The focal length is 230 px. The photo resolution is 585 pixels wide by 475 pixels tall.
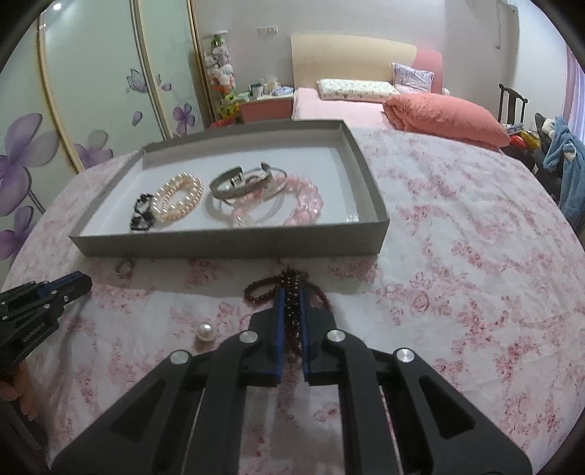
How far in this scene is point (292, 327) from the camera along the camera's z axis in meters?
0.116

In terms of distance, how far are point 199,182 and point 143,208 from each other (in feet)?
0.257

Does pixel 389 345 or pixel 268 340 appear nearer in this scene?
pixel 268 340

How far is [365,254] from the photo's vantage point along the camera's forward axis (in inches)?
6.40

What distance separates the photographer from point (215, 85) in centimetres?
163.2

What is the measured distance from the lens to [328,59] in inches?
59.40

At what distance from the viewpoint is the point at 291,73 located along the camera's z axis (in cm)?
169.4

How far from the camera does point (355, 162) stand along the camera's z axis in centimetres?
22.1

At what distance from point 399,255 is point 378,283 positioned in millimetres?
32

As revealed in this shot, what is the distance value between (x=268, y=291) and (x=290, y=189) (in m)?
0.111

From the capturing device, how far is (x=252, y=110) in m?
1.694

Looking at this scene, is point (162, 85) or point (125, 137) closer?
point (125, 137)

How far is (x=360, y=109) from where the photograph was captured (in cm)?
128.6

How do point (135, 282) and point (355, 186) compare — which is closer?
point (135, 282)

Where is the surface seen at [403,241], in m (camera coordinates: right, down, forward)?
(0.092, 0.002, 0.169)

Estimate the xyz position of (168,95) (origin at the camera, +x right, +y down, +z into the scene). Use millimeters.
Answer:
(-917, -1068, 1235)

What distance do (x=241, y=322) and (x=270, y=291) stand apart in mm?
29
